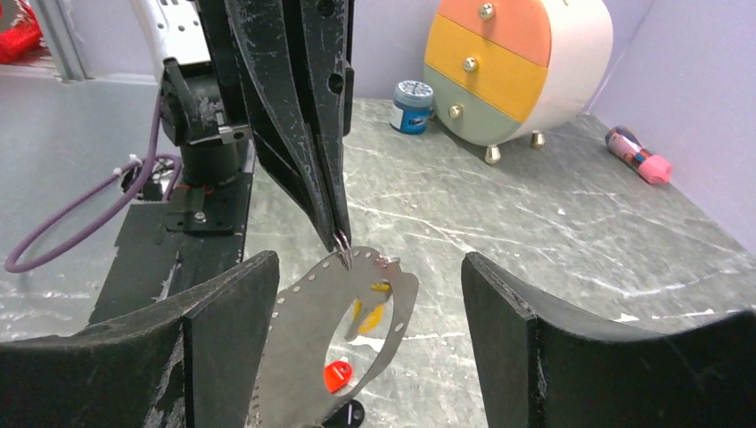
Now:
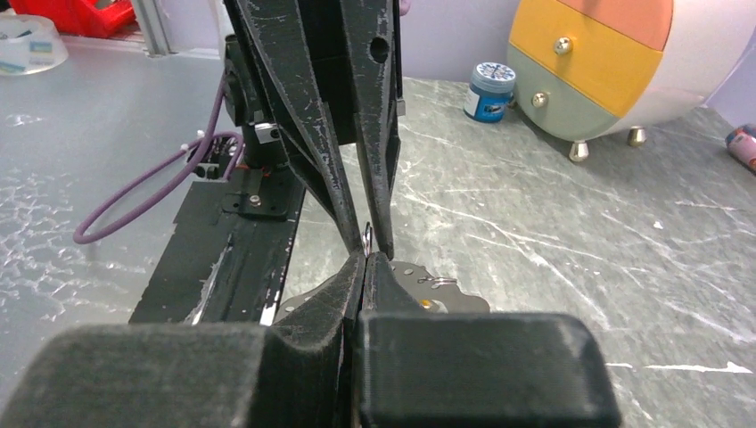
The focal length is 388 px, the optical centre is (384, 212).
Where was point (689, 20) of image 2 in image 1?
[564, 42]
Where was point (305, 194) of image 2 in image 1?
[250, 208]
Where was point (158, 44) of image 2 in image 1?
[72, 69]
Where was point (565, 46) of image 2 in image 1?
[472, 65]
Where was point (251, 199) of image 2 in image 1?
[196, 216]
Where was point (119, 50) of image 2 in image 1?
[26, 76]
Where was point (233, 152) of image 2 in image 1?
[170, 174]
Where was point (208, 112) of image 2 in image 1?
[140, 135]
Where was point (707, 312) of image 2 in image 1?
[603, 277]
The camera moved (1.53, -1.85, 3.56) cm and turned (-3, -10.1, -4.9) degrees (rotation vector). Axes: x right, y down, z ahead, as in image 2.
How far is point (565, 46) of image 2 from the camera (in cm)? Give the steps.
Match in image 1: (472, 65)
Lens distortion: small
With the camera's turn undone = (472, 65) rotated by (3, 10.1, 4.9) degrees = (565, 43)
Shift in y = 43 - 46 = -3 px, too small to triangulate
Depth ~ 48.2 cm
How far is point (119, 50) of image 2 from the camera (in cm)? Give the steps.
Match in image 1: (26, 76)
Lens distortion: small
With the camera's turn undone = (26, 76) rotated by (3, 10.1, 4.9) degrees = (142, 47)
Shift in x = 142 - 119 = 23 px
Pixels from centre = 142 - 384 = -242 px
Depth = (focal length * move right - pixels from centre * move ahead) / shift = (388 * 1.53 - (-242) * 3.56) / 23 = (593.64 - (-861.52)) / 23 = 1455.16 / 23 = 63.3 cm
